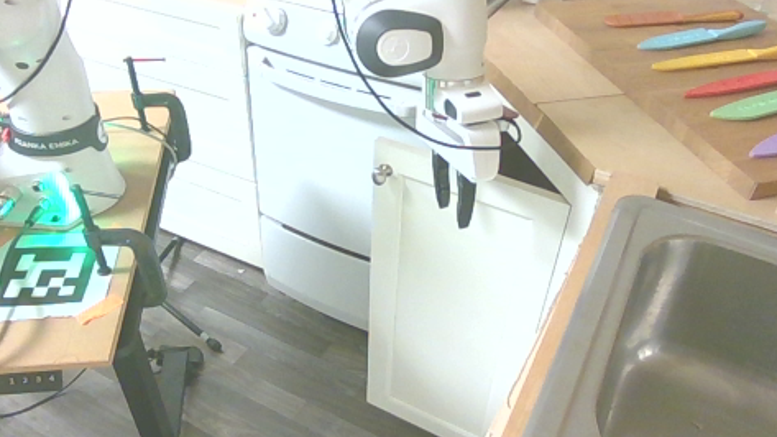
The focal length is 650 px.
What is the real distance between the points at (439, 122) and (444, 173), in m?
0.09
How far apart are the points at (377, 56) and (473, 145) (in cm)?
16.5
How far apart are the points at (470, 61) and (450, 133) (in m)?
0.10
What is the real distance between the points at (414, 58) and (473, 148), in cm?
13.6
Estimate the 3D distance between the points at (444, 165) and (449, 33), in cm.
22.1
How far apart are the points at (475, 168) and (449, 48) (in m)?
0.16
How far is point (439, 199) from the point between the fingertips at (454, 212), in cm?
3.3
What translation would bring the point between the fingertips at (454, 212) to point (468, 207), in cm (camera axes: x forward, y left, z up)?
-4.6, -1.6, 0.7
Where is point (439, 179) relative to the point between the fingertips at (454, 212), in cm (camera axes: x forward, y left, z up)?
0.1, 2.2, 5.0
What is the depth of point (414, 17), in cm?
78.3
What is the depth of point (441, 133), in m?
0.92
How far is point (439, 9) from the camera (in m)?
0.80
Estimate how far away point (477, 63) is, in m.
0.84
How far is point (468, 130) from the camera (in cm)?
82.1
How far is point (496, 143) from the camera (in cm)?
83.4
